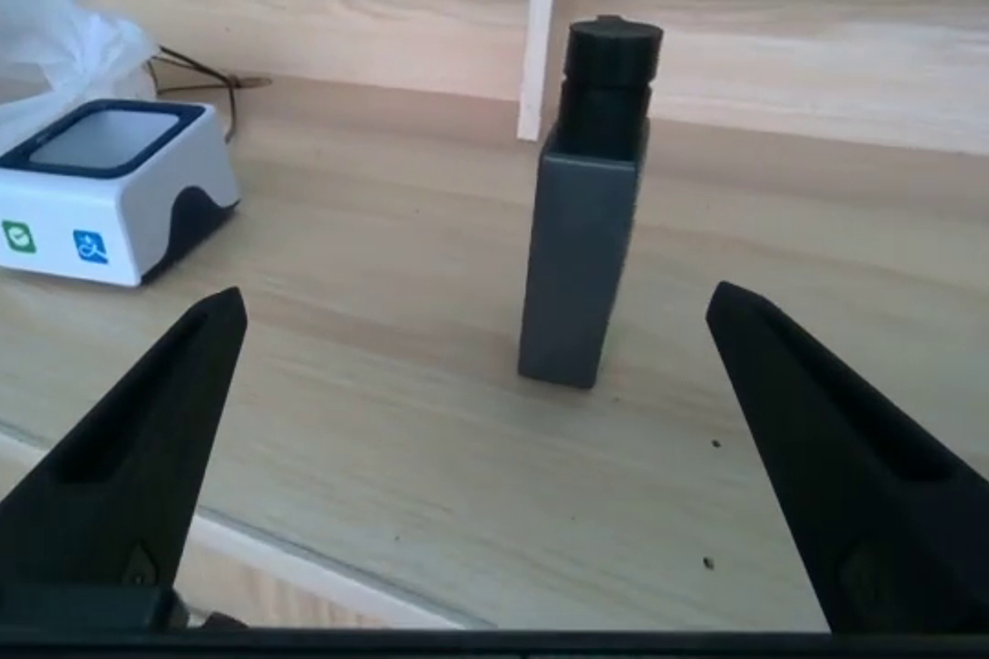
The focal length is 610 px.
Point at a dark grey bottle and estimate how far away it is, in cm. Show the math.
Position in the image: (596, 143)
Edges: (538, 192), (634, 208)
Apparent span = sqrt((634 - 538)^2 + (208 - 192)^2) = 97 px
Physical span: about 3.2 cm
Distance from the camera = focal length * physical span / apparent span = 610 * 3.2 / 97 = 20.1 cm
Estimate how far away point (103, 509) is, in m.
0.072
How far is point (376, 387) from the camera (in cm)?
26.5
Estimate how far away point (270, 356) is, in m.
0.285
